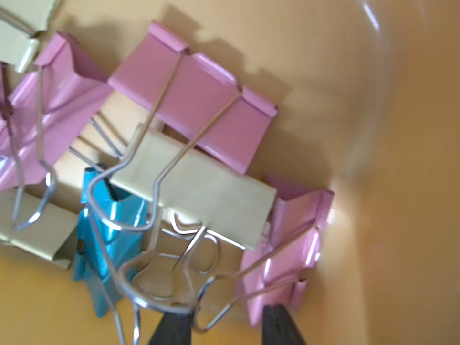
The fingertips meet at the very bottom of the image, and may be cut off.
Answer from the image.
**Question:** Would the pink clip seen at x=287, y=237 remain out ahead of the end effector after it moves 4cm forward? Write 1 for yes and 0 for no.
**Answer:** 0

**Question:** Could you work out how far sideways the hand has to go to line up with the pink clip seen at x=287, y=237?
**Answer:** 0.9in to the right

